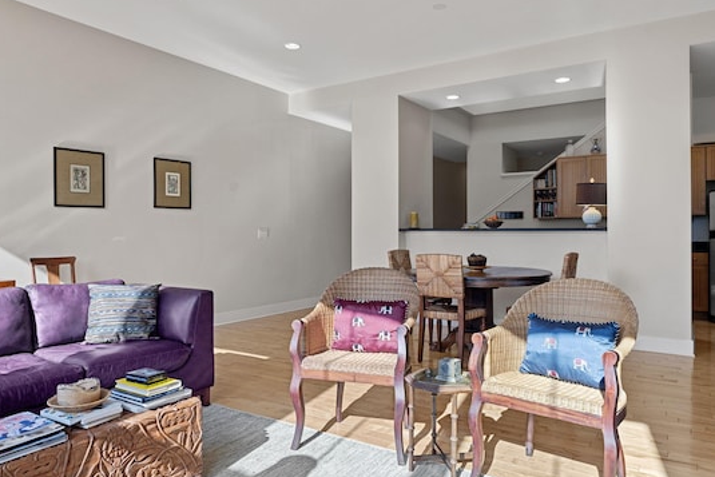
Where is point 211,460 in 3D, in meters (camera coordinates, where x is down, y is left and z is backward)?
(1.07, 0.70, -2.54)

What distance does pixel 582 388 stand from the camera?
7.23 ft

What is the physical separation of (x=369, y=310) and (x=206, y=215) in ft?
12.5

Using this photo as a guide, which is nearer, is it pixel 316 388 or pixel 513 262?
pixel 316 388

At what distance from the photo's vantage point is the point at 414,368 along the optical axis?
4197mm

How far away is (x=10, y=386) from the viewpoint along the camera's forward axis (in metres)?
2.44

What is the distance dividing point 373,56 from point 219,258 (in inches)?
117

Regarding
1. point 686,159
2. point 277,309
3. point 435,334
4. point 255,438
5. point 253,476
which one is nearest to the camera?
point 253,476

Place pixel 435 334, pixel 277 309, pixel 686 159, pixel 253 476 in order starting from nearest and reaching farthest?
1. pixel 253 476
2. pixel 686 159
3. pixel 435 334
4. pixel 277 309

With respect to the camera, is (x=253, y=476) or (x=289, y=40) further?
(x=289, y=40)

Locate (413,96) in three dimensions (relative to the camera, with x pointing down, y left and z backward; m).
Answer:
(-1.72, -0.68, -6.25)

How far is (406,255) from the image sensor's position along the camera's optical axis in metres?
5.53

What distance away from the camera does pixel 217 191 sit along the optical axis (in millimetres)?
6287

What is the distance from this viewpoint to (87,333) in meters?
3.22

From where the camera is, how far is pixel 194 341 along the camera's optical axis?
3.29 meters

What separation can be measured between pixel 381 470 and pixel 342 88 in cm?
521

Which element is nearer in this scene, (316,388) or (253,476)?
(253,476)

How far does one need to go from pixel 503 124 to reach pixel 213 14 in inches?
227

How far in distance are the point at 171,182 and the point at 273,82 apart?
1.94m

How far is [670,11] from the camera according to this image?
4.44 metres

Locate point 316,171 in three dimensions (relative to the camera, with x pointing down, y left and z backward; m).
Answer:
(-1.01, 0.62, -7.80)

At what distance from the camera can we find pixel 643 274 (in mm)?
4805

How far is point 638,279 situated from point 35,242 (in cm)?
546
